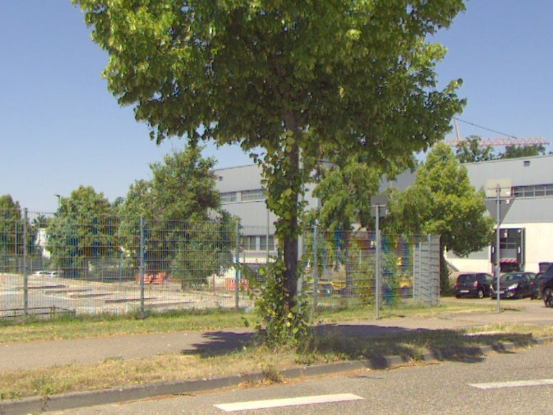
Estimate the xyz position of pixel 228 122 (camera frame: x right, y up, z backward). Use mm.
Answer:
(-655, 1087, -9105)

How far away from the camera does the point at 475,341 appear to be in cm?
1004

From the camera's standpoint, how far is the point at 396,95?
972 centimetres

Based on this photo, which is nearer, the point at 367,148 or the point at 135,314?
the point at 367,148

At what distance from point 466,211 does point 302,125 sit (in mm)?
36052

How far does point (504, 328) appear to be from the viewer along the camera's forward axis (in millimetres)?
11293

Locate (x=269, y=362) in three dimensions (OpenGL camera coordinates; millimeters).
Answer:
(-85, -1610, -7343)

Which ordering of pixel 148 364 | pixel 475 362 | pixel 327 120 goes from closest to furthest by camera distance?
1. pixel 148 364
2. pixel 475 362
3. pixel 327 120

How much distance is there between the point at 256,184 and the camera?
9046mm

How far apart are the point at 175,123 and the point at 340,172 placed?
23209 millimetres

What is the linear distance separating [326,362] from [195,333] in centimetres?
350

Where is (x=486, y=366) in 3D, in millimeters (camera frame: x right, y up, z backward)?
(2454, -1817, -8270)

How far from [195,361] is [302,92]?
3.65m

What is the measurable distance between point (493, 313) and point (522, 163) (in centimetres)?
6008

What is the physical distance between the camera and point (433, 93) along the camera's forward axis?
10.2m

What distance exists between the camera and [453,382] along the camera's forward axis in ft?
24.0

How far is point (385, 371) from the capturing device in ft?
25.6

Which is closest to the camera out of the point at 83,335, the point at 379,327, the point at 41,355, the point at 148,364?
the point at 148,364

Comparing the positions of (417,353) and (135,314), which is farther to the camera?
(135,314)

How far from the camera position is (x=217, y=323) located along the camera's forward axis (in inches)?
493

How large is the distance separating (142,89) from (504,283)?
3581 centimetres

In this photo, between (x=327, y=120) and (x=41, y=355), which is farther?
(x=327, y=120)

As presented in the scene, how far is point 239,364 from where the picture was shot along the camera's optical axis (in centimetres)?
724
